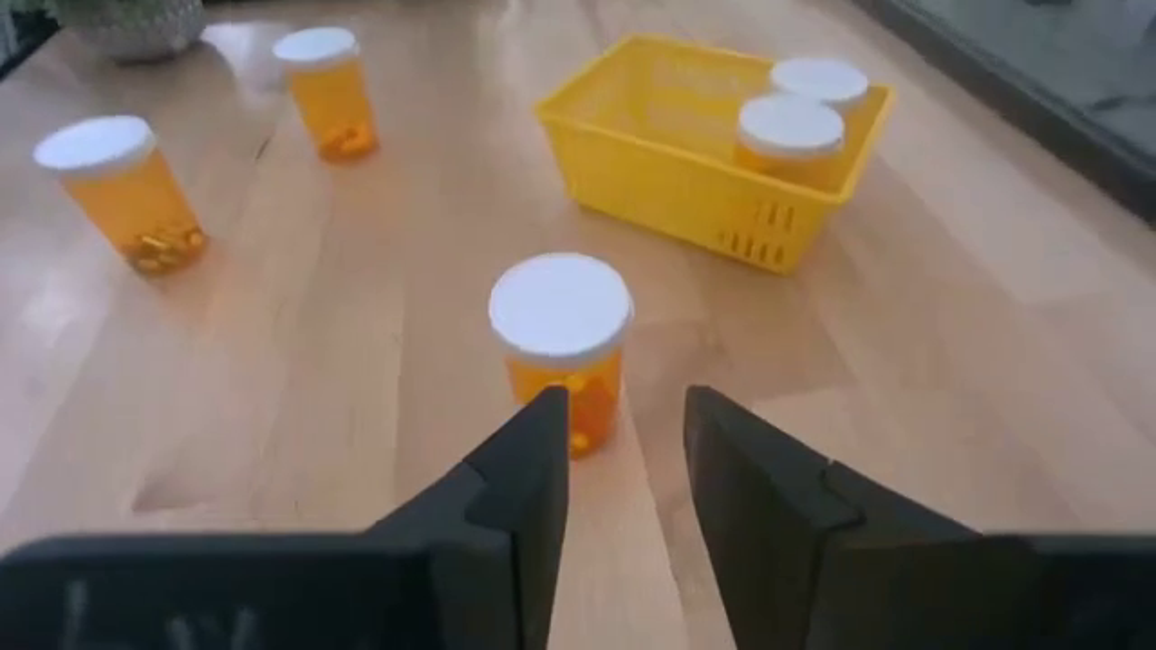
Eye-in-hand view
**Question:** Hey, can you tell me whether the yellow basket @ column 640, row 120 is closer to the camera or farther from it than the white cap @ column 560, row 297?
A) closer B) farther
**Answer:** B) farther

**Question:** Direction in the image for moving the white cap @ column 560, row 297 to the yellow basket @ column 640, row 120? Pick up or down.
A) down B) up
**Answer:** B) up

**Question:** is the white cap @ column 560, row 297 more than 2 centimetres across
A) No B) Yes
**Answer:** B) Yes

